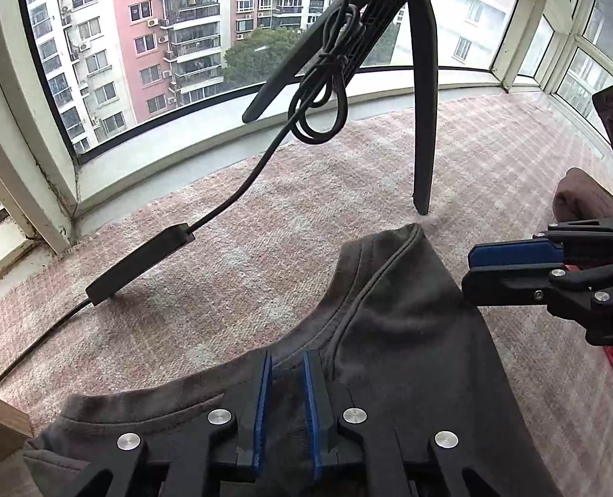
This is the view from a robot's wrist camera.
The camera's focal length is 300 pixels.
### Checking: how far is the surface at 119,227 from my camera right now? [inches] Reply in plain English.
From the lens, the surface at 119,227 is about 6.5 in away.

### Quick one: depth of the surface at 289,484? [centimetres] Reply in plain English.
In camera coordinates, the surface at 289,484 has a depth of 9.4 cm.

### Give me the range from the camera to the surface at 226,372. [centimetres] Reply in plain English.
The surface at 226,372 lies at roughly 12.0 cm from the camera.

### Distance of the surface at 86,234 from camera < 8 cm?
No.

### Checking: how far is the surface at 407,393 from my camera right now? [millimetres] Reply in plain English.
The distance between the lens and the surface at 407,393 is 125 mm.

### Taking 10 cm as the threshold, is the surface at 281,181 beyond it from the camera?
Yes.

